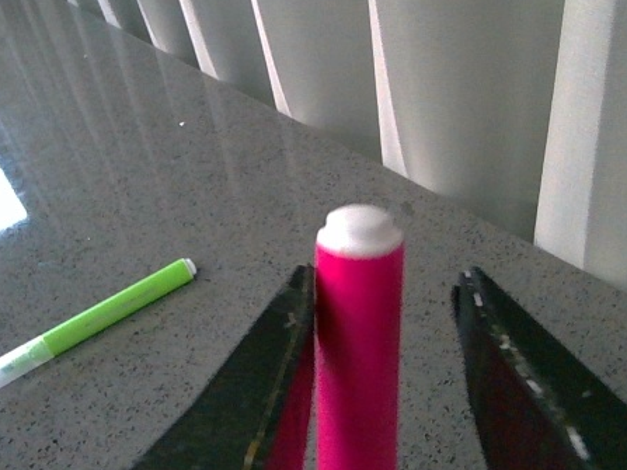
I'm trying to aim at the green marker — tell me the sideways and up/down shift. [centimetres] Number only. Count right and up as positive.

-15.7, -19.3

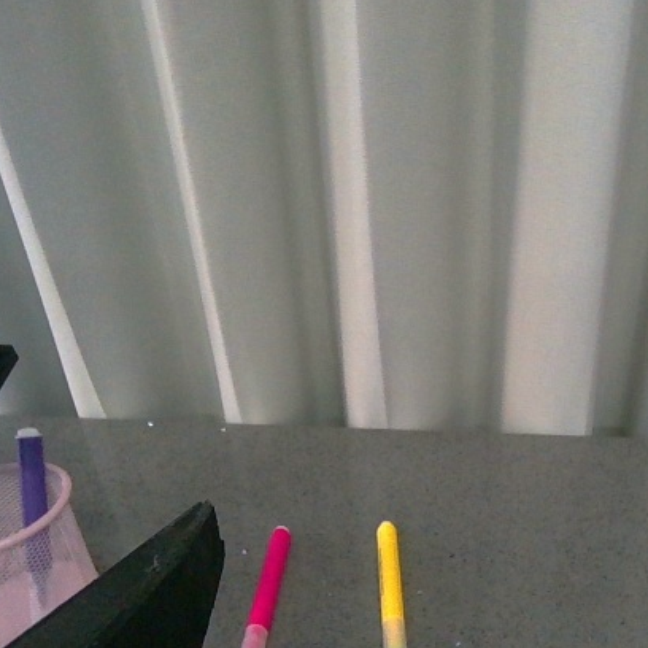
I'm trying to aim at the pink pen — tell me the sideways and up/down shift. [centimetres] Number only. Positive means right and up.

-11.6, -28.6

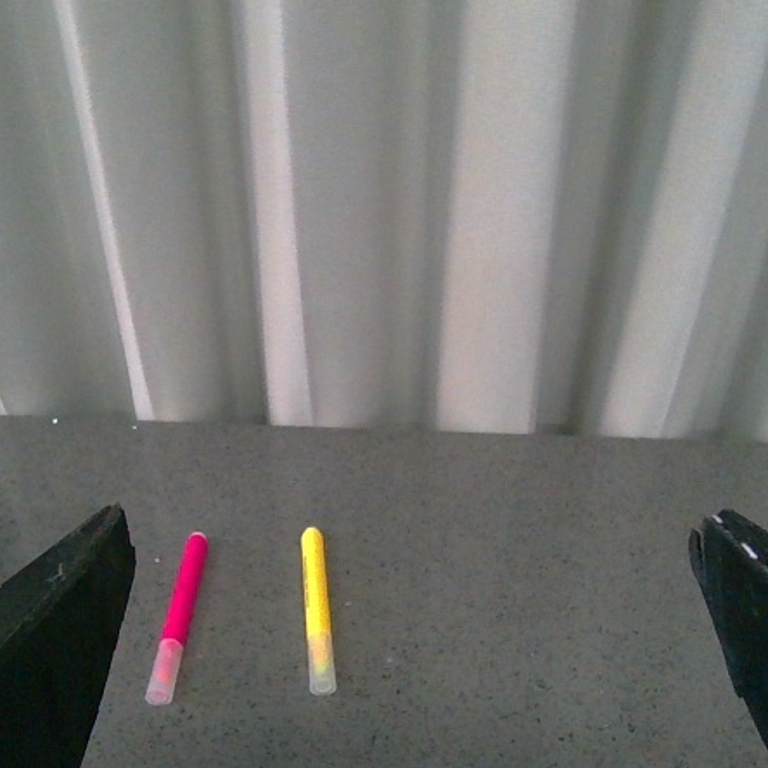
I'm trying to aim at the pink pen — tell me the sideways and up/down shift. [centimetres] Number only. Positive means right and up.

-11.7, -28.7

